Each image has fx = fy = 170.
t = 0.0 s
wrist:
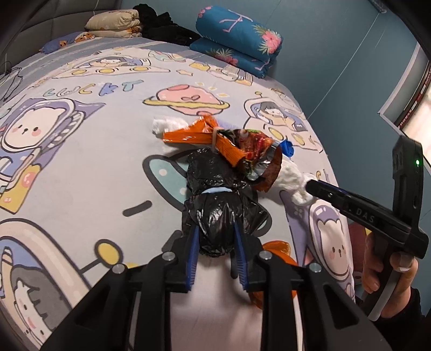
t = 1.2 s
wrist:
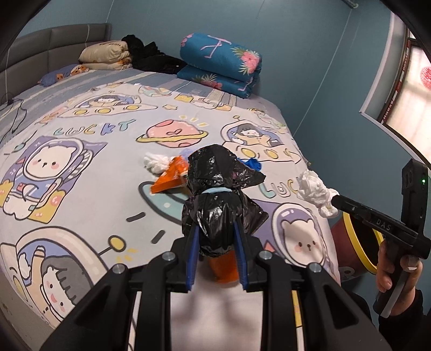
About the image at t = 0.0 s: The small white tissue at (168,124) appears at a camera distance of 0.206 meters.
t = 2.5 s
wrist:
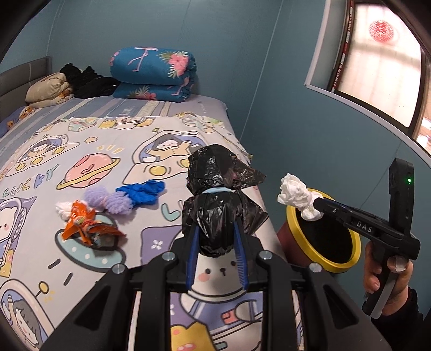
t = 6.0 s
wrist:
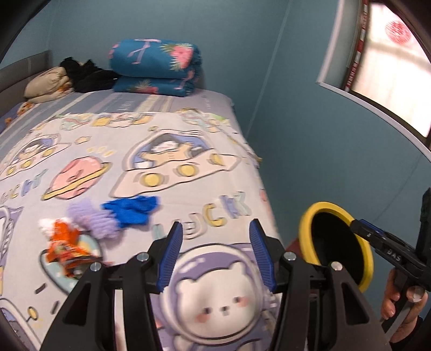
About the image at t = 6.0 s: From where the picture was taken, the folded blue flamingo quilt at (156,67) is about 0.824 meters away.
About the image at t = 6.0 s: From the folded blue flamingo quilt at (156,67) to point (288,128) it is 0.948 meters.
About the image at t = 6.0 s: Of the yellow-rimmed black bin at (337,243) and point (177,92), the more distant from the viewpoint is point (177,92).
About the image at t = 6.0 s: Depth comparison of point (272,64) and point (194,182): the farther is point (272,64).
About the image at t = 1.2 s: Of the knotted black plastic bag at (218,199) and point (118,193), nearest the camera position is the knotted black plastic bag at (218,199).
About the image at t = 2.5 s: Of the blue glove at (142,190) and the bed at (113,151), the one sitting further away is the bed.
